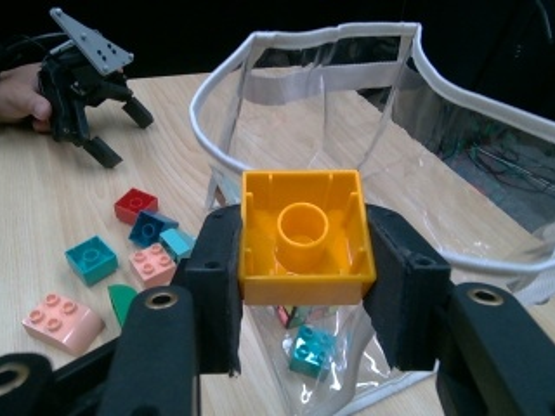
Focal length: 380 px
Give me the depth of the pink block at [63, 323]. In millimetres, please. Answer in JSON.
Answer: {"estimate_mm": 287}
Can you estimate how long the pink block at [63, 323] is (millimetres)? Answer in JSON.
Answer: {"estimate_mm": 50}
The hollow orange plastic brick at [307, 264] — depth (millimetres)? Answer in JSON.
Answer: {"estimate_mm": 98}
